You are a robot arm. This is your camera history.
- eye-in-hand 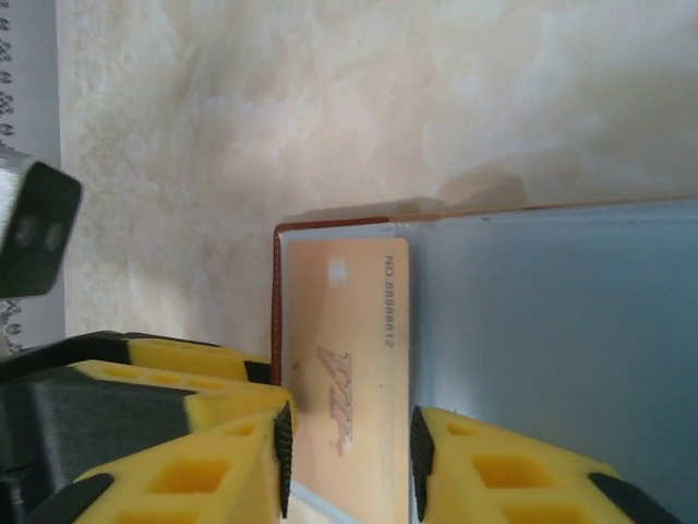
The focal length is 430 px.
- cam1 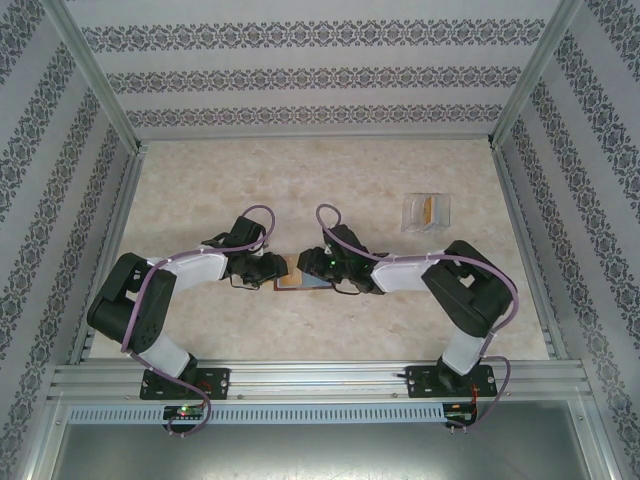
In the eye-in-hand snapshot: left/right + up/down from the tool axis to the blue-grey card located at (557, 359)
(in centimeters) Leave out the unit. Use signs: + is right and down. [+4.5, -1.3]
